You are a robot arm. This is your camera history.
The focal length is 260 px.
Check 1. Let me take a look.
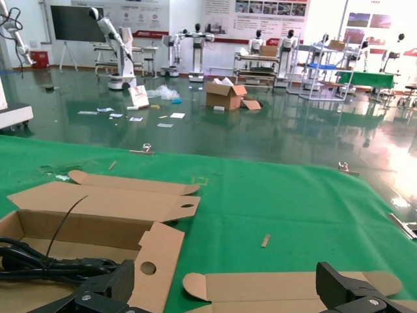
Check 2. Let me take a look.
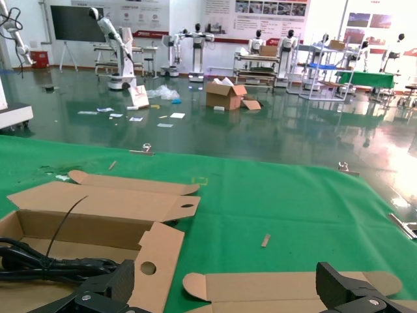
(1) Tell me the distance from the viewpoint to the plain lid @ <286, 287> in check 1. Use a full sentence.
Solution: Measured from the camera, the plain lid @ <286, 287> in check 1 is 1.2 ft away.
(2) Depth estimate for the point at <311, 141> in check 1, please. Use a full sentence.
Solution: The point at <311, 141> in check 1 has a depth from the camera of 10.1 ft.
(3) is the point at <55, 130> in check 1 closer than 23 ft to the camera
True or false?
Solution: true
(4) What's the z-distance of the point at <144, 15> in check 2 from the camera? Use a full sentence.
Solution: The camera's distance to the point at <144, 15> in check 2 comes out to 17.4 ft.
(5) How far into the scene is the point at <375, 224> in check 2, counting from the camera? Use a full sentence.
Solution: Along the camera's viewing axis, the point at <375, 224> in check 2 is 1.7 ft out.
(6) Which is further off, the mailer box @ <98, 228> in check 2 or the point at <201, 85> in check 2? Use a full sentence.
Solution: Between the point at <201, 85> in check 2 and the mailer box @ <98, 228> in check 2, the one that lies farther from the camera is the point at <201, 85> in check 2.
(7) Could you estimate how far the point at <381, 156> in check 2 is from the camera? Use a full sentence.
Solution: By my estimate, the point at <381, 156> in check 2 is 9.0 ft from the camera.
